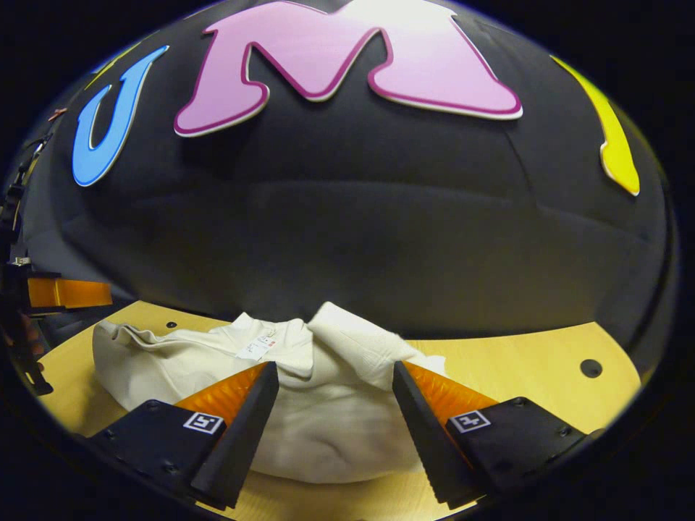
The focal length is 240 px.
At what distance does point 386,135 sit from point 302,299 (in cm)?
24.6

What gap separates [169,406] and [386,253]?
240mm

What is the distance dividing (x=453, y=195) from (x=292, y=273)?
0.693 feet

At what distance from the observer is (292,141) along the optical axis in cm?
19.2

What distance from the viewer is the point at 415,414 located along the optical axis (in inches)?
3.30

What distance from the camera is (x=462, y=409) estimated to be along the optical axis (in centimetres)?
7.3

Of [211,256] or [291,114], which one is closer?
[291,114]

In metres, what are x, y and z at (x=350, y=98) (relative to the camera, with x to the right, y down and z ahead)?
(0.006, -0.170, 0.165)

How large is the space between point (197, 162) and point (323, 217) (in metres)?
0.168

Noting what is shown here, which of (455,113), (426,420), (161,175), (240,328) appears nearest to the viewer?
(426,420)

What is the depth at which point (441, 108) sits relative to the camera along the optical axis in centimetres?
15.6

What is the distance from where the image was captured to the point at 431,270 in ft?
0.843

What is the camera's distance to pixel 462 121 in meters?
0.165

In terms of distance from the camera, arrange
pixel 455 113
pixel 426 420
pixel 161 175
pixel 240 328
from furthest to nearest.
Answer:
pixel 240 328 > pixel 161 175 > pixel 455 113 > pixel 426 420

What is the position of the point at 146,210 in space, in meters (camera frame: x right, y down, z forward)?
(-0.297, -0.090, 0.242)

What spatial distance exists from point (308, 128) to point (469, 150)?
15.6cm

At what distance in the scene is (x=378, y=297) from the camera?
0.287m

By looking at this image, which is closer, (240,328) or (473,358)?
(473,358)

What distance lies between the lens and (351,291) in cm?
28.6

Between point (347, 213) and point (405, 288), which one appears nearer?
point (347, 213)

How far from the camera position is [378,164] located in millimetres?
200

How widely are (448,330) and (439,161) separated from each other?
0.846 ft

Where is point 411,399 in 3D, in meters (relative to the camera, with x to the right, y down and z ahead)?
(0.034, 0.078, 0.094)
